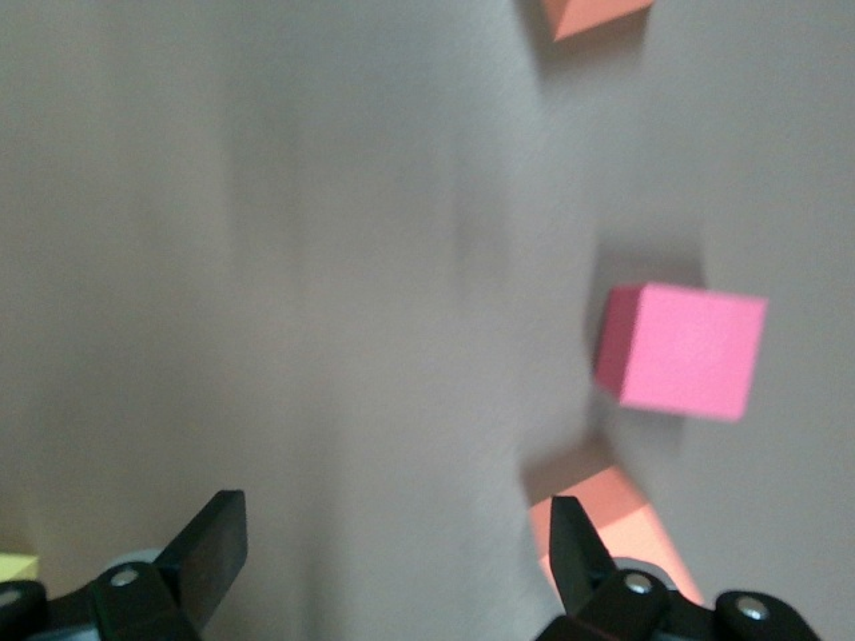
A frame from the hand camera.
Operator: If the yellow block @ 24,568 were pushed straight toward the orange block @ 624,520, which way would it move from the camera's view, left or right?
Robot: right
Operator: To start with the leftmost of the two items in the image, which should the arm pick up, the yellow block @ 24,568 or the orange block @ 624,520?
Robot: the yellow block
